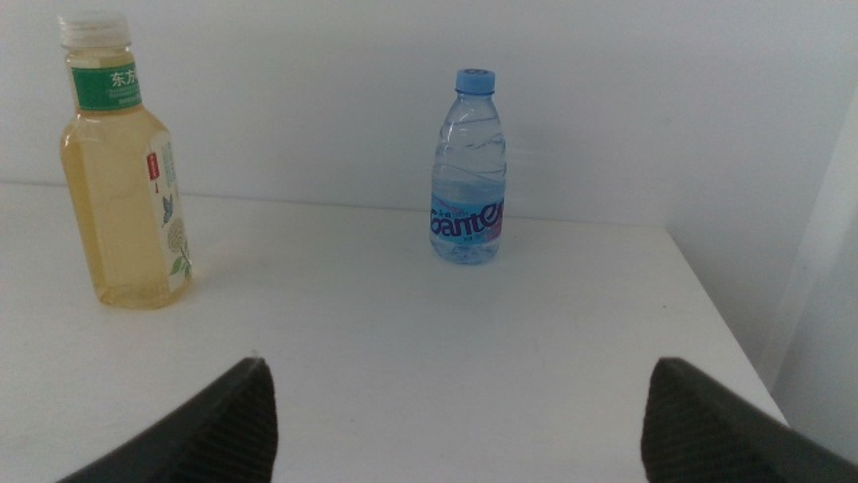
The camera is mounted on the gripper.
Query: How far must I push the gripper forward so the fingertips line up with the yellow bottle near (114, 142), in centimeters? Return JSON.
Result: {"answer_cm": 29.0}
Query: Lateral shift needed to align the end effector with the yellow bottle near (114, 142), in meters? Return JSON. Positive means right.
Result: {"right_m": -0.211}
